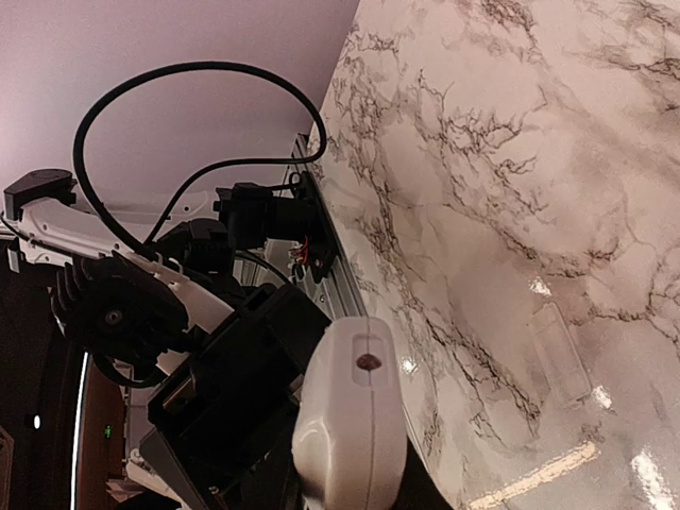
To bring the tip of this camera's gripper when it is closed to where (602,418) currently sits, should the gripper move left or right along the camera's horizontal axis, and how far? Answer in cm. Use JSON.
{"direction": "right", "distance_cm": 13.5}

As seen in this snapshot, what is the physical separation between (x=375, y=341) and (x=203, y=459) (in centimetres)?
13.0

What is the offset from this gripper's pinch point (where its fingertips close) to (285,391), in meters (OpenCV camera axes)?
(-0.026, 0.020, 0.083)

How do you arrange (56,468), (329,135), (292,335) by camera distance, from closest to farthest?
(292,335)
(329,135)
(56,468)

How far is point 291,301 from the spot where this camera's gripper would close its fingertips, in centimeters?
7.5

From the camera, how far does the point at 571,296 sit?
0.168 meters

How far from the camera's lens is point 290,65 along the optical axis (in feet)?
1.864

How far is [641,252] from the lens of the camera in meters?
0.131

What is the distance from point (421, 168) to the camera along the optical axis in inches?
12.18

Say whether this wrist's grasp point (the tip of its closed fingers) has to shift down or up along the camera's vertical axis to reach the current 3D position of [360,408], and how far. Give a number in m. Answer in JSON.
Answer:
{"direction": "up", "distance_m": 0.024}

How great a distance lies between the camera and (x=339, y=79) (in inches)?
19.94

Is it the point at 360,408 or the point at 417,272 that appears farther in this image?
the point at 417,272

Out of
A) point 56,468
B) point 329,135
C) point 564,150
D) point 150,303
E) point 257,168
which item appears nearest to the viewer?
point 150,303

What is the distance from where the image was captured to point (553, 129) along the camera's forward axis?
183 millimetres

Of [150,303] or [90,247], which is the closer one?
[150,303]

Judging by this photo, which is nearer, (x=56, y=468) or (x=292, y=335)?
(x=292, y=335)

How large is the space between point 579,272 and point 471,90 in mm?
162

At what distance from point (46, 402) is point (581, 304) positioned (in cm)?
488.6

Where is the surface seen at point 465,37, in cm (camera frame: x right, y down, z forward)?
(11.1, -17.7, 25.3)

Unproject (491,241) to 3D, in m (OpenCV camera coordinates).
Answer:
(0.107, -0.007, 0.229)

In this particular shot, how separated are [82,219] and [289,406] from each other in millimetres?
272

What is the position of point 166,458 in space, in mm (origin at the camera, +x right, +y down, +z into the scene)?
(-76, 94, 138)

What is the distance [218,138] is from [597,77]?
0.628 m

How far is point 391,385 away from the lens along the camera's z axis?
0.220 ft

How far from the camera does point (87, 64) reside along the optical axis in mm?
466

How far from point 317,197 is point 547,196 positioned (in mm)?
380

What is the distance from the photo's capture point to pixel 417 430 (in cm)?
27.8
